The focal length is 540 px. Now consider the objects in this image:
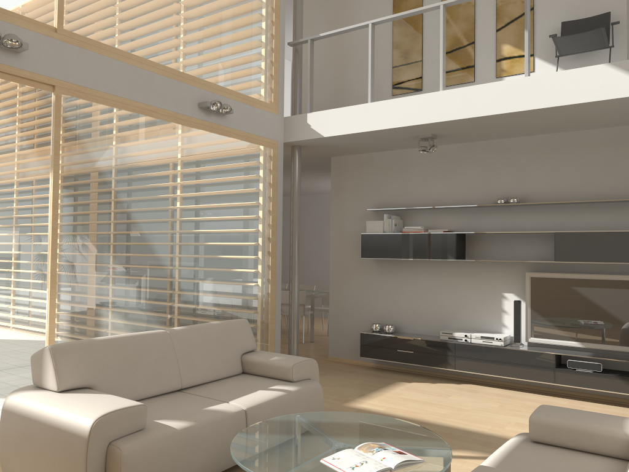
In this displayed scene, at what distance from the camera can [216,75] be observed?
18.0ft

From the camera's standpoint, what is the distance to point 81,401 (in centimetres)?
302

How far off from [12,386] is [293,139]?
378 centimetres

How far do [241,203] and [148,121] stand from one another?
136 cm

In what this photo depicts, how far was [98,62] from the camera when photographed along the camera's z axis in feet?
14.4

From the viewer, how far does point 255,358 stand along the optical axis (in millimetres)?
4374

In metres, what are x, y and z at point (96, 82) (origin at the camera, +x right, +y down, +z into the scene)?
(-1.75, -1.24, 4.38)

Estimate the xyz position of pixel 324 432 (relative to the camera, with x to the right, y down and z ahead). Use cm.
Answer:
(6, 115, 318)

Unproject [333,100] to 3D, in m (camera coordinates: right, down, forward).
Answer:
(0.26, -1.82, 7.32)

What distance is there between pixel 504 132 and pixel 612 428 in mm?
3664

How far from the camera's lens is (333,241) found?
7.24 metres

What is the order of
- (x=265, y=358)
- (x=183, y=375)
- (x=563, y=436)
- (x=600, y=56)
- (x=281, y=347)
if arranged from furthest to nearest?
(x=281, y=347) → (x=600, y=56) → (x=265, y=358) → (x=183, y=375) → (x=563, y=436)

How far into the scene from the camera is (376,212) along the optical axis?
22.6 ft

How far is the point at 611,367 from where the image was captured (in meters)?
5.35

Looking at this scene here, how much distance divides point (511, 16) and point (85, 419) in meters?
5.71

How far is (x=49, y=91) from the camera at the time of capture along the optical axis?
409 cm

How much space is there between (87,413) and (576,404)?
4.42 meters

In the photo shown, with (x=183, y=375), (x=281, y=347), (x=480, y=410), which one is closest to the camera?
(x=183, y=375)

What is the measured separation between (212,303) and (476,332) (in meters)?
2.91

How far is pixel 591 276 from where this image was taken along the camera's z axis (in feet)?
17.7

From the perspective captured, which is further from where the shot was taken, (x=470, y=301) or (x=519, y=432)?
(x=470, y=301)

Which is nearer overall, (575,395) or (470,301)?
(575,395)

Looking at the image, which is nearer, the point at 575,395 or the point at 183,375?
the point at 183,375
